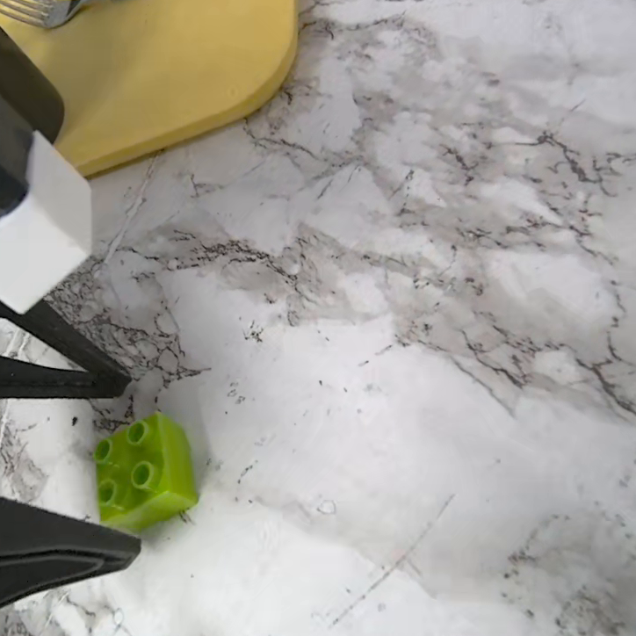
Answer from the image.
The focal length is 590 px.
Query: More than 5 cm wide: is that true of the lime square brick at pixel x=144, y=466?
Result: no
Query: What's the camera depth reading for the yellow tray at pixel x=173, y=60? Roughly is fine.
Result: approximately 34 cm
